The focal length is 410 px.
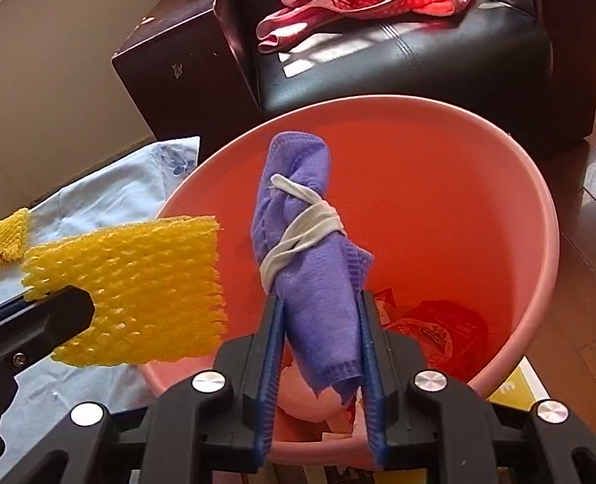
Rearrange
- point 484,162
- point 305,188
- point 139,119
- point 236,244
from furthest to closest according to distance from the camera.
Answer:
1. point 139,119
2. point 236,244
3. point 484,162
4. point 305,188

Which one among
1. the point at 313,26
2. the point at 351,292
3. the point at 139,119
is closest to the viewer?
the point at 351,292

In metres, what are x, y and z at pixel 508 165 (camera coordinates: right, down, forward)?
(0.109, -0.038, 0.187)

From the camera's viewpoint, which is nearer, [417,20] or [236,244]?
[236,244]

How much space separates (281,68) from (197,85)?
0.622 feet

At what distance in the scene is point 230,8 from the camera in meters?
0.696

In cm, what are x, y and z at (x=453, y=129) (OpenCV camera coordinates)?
(9.2, -6.5, 22.0)

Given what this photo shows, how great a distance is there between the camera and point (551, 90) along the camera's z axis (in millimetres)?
662

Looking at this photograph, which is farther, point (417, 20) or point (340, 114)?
point (417, 20)

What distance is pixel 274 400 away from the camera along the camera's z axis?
8.6cm

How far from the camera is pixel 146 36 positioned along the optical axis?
54.1 cm

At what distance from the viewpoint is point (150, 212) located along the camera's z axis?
319 mm

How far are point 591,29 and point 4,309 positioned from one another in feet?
3.063

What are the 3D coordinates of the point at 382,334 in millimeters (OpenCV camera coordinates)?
(21, 24, 99)

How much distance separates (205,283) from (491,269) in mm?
192

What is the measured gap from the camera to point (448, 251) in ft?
0.972

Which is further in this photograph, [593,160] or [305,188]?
[593,160]

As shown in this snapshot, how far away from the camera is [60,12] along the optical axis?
38.38 inches

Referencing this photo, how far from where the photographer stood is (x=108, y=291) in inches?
5.47

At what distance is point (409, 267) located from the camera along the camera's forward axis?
34.4 cm

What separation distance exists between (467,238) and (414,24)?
574 mm

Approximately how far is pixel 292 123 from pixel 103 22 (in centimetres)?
116.1

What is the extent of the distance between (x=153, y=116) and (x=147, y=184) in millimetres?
313
